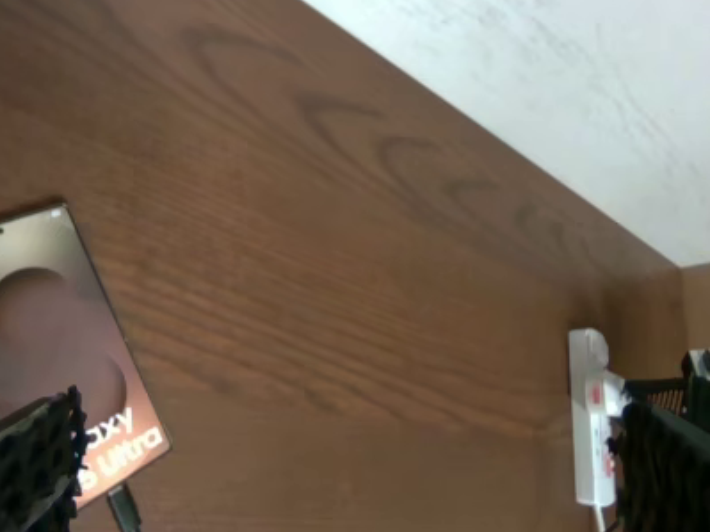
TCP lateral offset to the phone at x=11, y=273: Left by 19.4 centimetres
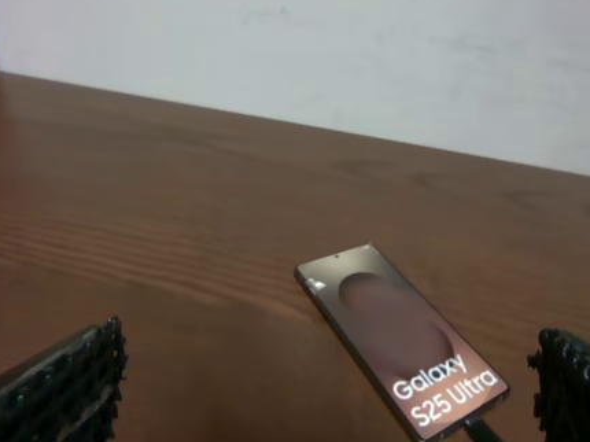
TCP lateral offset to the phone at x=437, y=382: Right by 6.2 centimetres
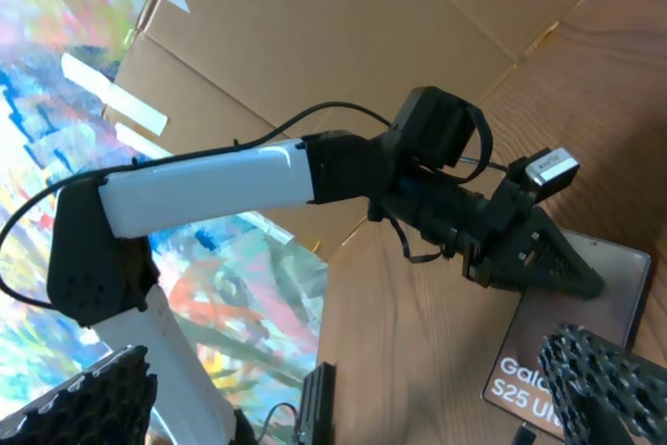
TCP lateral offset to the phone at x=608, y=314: Right by 21.7 centimetres
